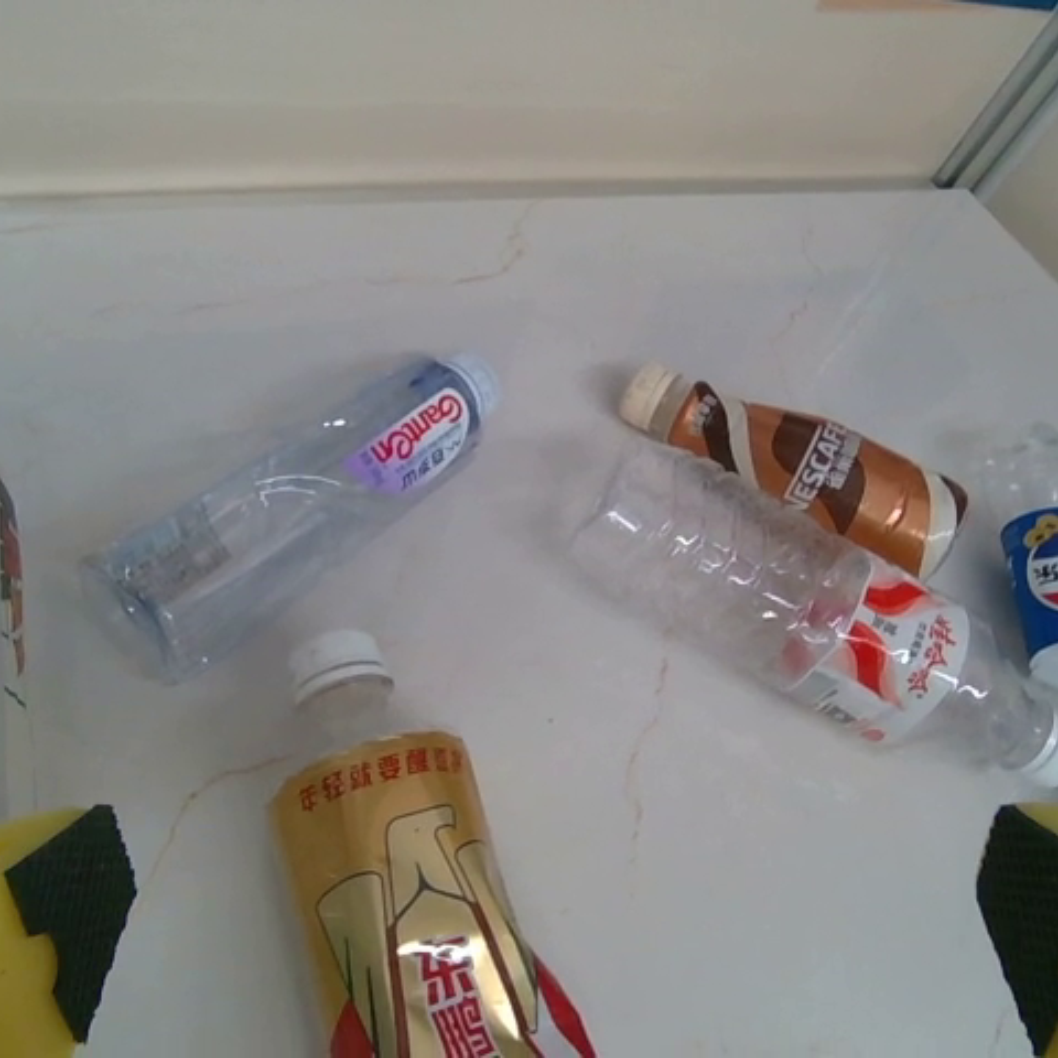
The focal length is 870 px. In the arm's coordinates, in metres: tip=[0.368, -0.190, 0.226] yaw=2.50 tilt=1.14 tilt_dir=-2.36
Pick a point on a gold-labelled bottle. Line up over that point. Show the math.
Gold-labelled bottle: pixel (393, 882)
Going straight down, the gripper lands at: (360, 1042)
Gap right in the image: about 0.003 m
Gap up in the image: about 0.036 m
Image right, in the arm's axes = (cos(yaw), sin(yaw)) = (cos(2.50), sin(2.50)) = (-0.801, 0.598)
Image up, in the arm's axes = (-sin(yaw), cos(yaw)) = (-0.598, -0.801)
Move = gap right * image right + gap up * image up = 0.003 * (-0.801, 0.598) + 0.036 * (-0.598, -0.801) = (-0.024, -0.027) m
New position = tip + move = (0.368, -0.190) + (-0.024, -0.027) = (0.344, -0.217) m
Distance to move = sqrt((-0.024)^2 + (-0.027)^2) = 0.036 m
Lined up before moving (within 0.02 m)? 0.036 >= 0.02, so no
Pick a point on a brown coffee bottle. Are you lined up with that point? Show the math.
Brown coffee bottle: pixel (810, 468)
Going straight down, the gripper lands at: (360, 1042)
Gap right in the image: about 0.173 m
Gap up in the image: about 0.231 m
Image right, in the arm's axes = (cos(yaw), sin(yaw)) = (cos(2.50), sin(2.50)) = (-0.801, 0.598)
Image up, in the arm's axes = (-sin(yaw), cos(yaw)) = (-0.598, -0.801)
Move = gap right * image right + gap up * image up = 0.173 * (-0.801, 0.598) + 0.231 * (-0.598, -0.801) = (-0.277, -0.082) m
New position = tip + move = (0.368, -0.190) + (-0.277, -0.082) = (0.091, -0.272) m
Distance to move = sqrt((-0.277)^2 + (-0.082)^2) = 0.289 m
Lined up (within 0.02 m)? 0.289 >= 0.02, so no
